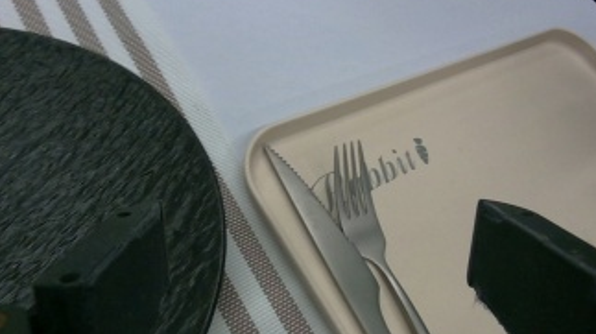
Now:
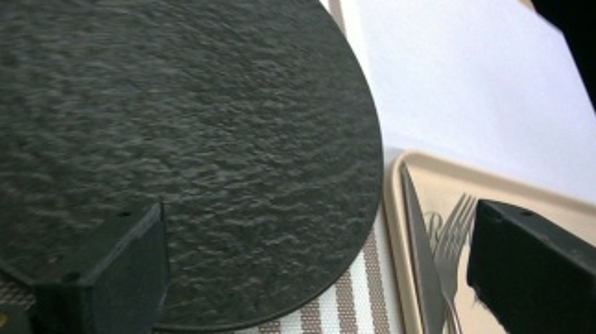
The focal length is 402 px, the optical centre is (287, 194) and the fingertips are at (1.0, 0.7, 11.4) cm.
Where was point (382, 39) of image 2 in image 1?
[191, 17]
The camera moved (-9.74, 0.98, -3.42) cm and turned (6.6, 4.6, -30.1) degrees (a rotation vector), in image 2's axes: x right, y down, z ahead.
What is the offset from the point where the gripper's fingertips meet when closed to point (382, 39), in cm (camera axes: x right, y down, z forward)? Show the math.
Match in image 1: (191, 17)
Lens distortion: small
Without the rotation = (191, 17) rotated by (-6.6, -4.6, 30.1) degrees = (251, 35)
Parallax in x = 251 - 382 = -131 px
Pixels from centre = 251 - 287 = -36 px
Depth = (focal length · move right - pixels from centre · move ahead) / parallax = (402 · (-9.74) - (-36) · (-3.42)) / (-131) = (-3915.48 - 123.12) / (-131) = -4038.6 / (-131) = 30.8 cm
Right of the camera = (x - centre x) · depth / focal length = (382 - 287) · 30.8 / 402 = 7.3 cm
Down from the camera = (y - centre y) · depth / focal length = (39 - 194) · 30.8 / 402 = -11.9 cm
Offset = (right, down, depth) - fingertips = (7.3, -11.9, 30.8) - (1.0, 0.7, 11.4) = (6.3, -12.6, 19.4) cm
Between the fingers? no
